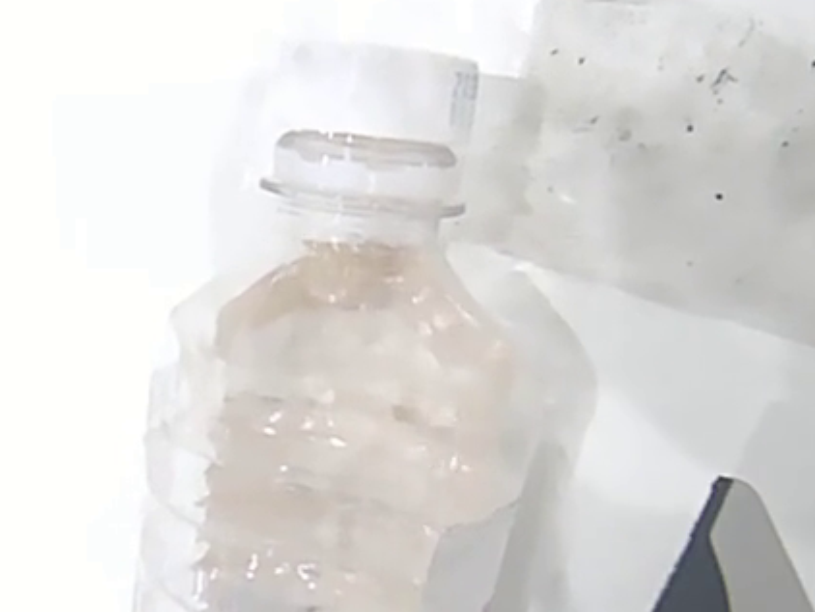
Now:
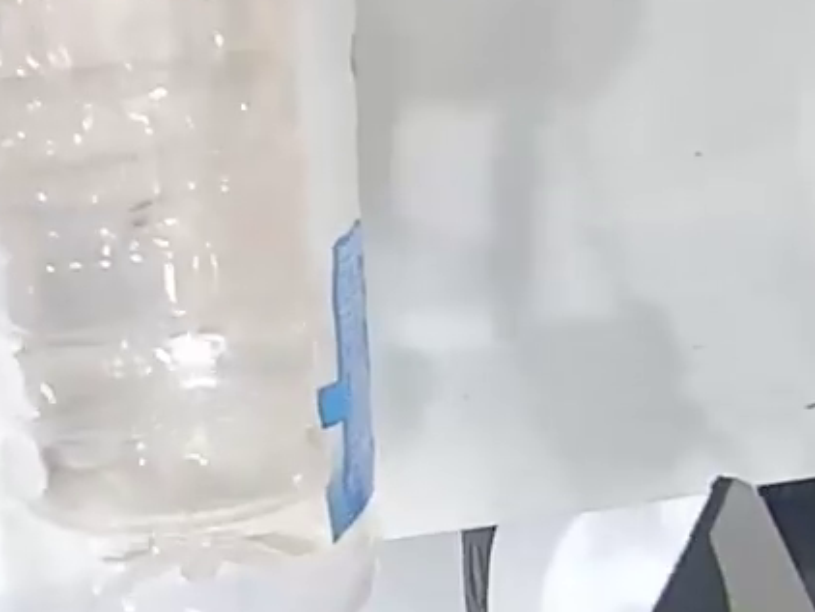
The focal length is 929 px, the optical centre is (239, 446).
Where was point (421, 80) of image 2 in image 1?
[581, 590]
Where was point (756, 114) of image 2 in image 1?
out of view
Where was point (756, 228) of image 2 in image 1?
out of view
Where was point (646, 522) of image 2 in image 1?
out of view
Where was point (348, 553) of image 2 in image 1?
out of view
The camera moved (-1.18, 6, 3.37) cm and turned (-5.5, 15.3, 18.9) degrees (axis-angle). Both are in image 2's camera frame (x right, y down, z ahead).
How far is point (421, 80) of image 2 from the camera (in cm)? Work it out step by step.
In image 1: (581, 590)
Lens distortion: small
With the camera's turn undone = (581, 590) rotated by (5.5, -15.3, -18.9) degrees = (333, 424)
Parallax in y = 424 - 80 = 344 px
Pixels from centre = 424 - 446 = -22 px
Depth = (focal length · move down - pixels from centre · move ahead) / parallax = (929 · 6 - (-22) · 3.37) / 344 = (5574 - (-74.14)) / 344 = 5648.14 / 344 = 16.4 cm
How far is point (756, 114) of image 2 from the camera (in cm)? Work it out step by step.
In image 1: out of view, so can't triangulate
Depth ≈ 16.3 cm
